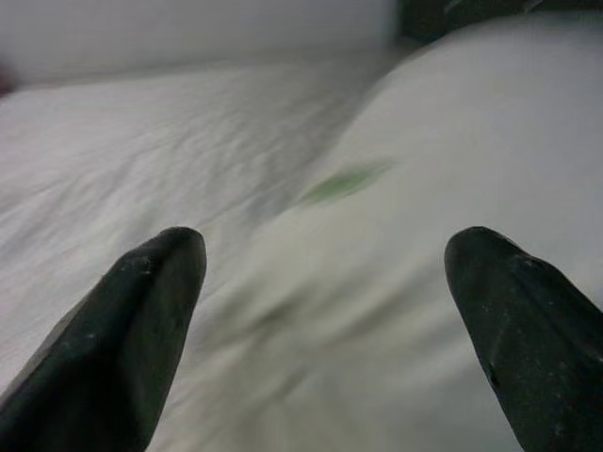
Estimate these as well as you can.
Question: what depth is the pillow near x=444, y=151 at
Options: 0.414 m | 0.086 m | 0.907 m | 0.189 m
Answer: 0.189 m

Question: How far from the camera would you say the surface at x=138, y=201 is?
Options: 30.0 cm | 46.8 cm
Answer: 46.8 cm

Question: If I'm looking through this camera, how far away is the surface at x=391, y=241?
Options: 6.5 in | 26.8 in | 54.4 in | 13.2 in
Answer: 6.5 in

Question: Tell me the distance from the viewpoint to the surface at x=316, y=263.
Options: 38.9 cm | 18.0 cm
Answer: 18.0 cm

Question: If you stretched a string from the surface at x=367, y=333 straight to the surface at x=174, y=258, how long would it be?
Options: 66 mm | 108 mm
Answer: 108 mm

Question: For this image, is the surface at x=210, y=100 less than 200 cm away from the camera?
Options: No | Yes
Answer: Yes

